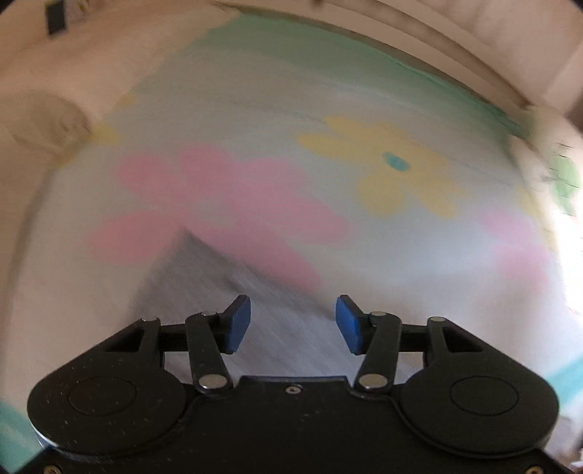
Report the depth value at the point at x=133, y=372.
Around 56 mm

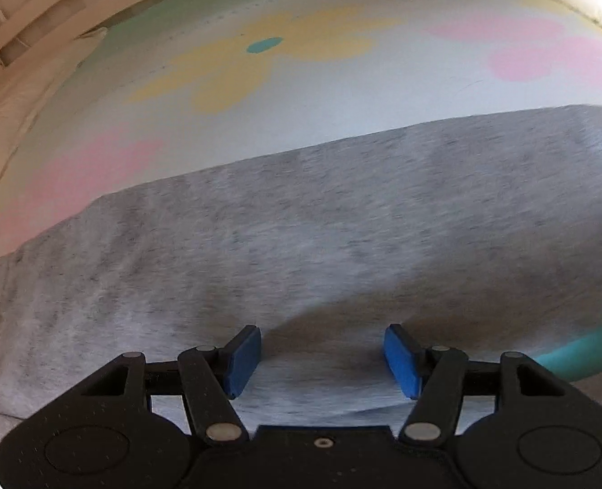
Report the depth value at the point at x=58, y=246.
Around 226 mm

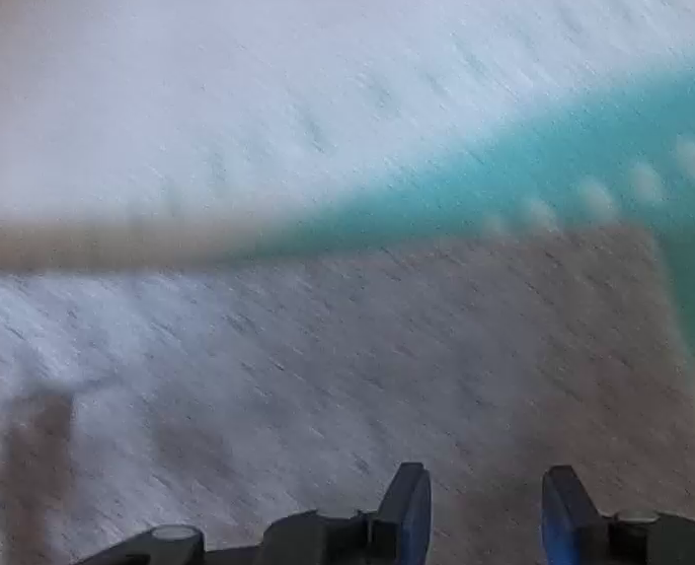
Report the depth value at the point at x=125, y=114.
Around 332 mm

